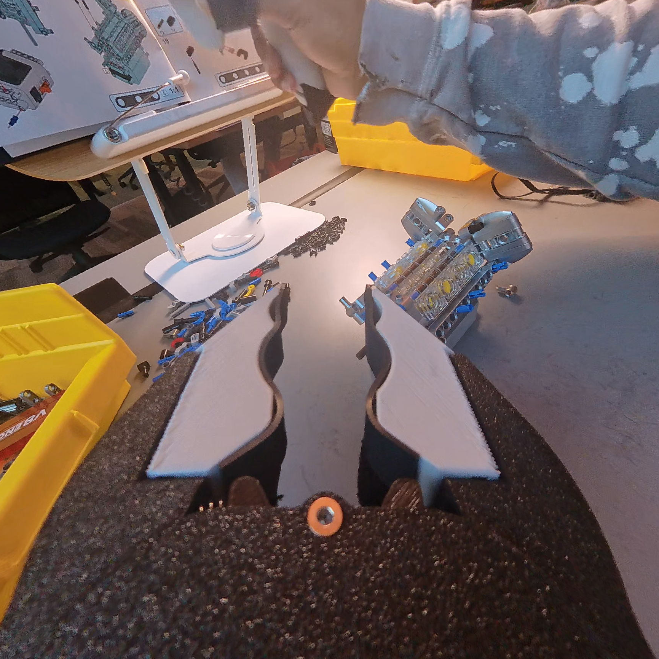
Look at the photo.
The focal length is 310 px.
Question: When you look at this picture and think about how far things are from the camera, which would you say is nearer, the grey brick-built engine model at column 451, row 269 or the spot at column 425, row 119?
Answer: the grey brick-built engine model at column 451, row 269

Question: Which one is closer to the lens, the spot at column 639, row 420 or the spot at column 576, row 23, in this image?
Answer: the spot at column 639, row 420

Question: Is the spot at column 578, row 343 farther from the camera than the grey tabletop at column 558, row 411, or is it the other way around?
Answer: the spot at column 578, row 343

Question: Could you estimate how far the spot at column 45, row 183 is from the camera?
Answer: 1695 millimeters

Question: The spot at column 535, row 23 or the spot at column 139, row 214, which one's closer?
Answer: the spot at column 535, row 23

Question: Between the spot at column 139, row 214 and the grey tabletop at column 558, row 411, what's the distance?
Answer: 3550 millimeters

